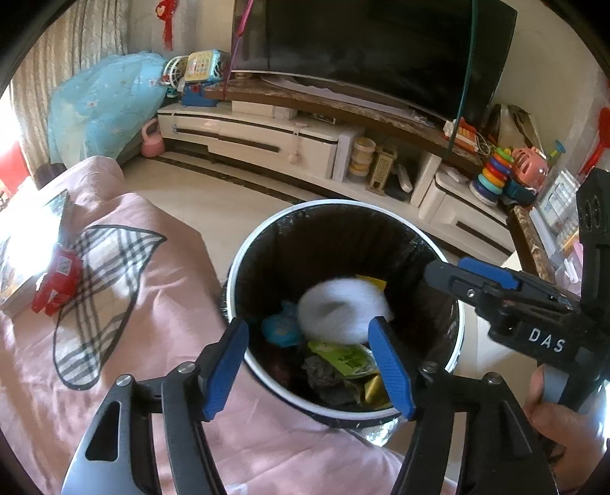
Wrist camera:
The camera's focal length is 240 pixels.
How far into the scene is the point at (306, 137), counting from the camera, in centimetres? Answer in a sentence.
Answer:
The depth of the point at (306, 137) is 83.5 cm.
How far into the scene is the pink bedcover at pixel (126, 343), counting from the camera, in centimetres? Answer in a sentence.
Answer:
The depth of the pink bedcover at pixel (126, 343) is 14.2 cm.
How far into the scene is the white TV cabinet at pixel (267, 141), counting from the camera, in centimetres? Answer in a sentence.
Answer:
The depth of the white TV cabinet at pixel (267, 141) is 90.7 cm.
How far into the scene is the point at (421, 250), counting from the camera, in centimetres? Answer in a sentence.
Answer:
The depth of the point at (421, 250) is 21.8 cm.
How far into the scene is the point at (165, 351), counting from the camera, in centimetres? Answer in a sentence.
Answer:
The depth of the point at (165, 351) is 14.4 cm.
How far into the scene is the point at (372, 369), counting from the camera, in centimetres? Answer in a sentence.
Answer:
The depth of the point at (372, 369) is 15.8 cm.
